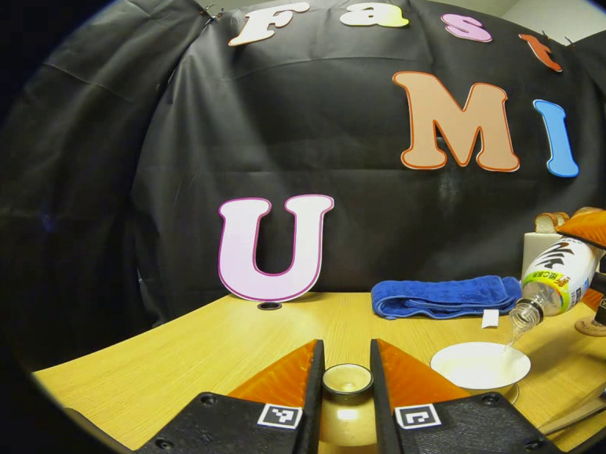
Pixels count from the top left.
Operator: In this picture, how far from the camera is the spot at (534,248)? (Unit: inches)
Robot: The spot at (534,248) sits about 17.5 inches away.
Operator: Estimate the camera's range to the spot at (407,332). (Unit: inches)
Robot: It's roughly 14.4 inches from the lens.
Operator: Check: the spot at (441,271) nearer than 45 inches to camera? Write 1 for yes and 0 for no.
Robot: 1
Operator: Report the depth value at the spot at (399,235). (Unit: inches)
Robot: I'd say 24.4 inches.
Operator: depth from camera for the spot at (147,293)
(Unit: inches)
Robot: About 25.0 inches.
